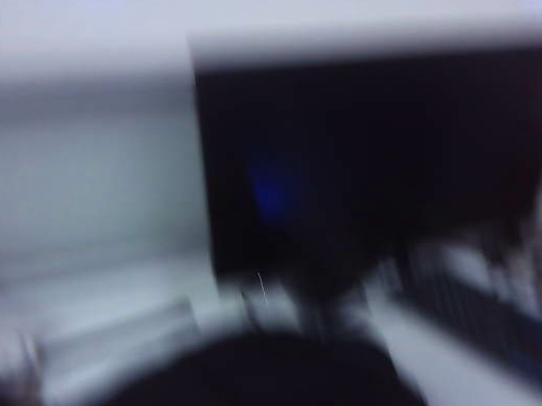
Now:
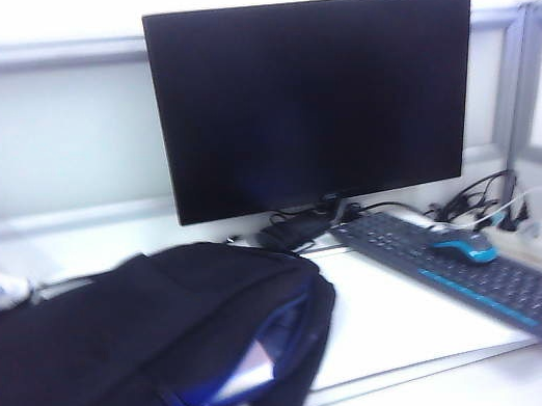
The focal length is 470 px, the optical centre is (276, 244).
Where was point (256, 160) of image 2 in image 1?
[308, 213]
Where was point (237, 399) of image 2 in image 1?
out of view
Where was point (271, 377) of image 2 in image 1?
out of view
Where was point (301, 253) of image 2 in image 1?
[350, 316]
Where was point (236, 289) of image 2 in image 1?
out of view
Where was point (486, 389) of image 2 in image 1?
out of view
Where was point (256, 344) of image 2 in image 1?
out of view
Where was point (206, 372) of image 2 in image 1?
out of view
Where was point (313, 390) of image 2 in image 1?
out of view
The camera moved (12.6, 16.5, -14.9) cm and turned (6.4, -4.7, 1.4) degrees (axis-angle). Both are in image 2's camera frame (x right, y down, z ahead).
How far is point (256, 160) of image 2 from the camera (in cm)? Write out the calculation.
Match in image 1: (308, 213)
Lens distortion: small
Without the rotation = (308, 213) rotated by (-6.4, 4.7, -1.4) degrees = (347, 264)
Parallax in y = 264 − 160 = 104 px
Pixels from centre = 264 − 244 = 20 px
Depth = (focal length × move down − pixels from centre × move ahead) / parallax = (470 × 16.5 − 20 × (-14.9)) / 104 = (7755 − (-298)) / 104 = 8053 / 104 = 77.4 cm
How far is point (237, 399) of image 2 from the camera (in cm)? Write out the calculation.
Match in image 1: out of view, so can't triangulate
Estimated depth ≈ 48.1 cm
